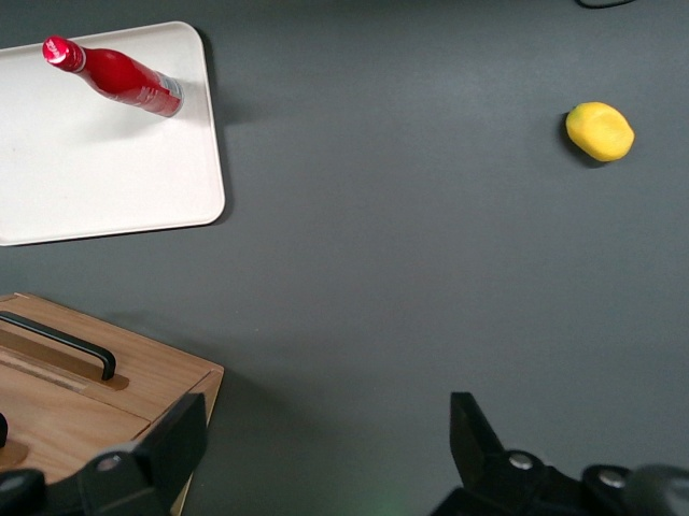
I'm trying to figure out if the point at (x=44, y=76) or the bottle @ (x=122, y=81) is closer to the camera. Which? Closer: the bottle @ (x=122, y=81)
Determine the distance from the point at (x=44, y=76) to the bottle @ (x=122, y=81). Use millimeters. Around 236 mm.
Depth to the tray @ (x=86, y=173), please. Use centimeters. Depth: 58.2 cm.
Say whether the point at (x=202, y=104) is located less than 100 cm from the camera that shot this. Yes.
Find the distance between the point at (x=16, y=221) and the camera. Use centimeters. 60.0 cm, roughly.
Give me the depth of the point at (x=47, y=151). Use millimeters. Somewhere near 581 mm.
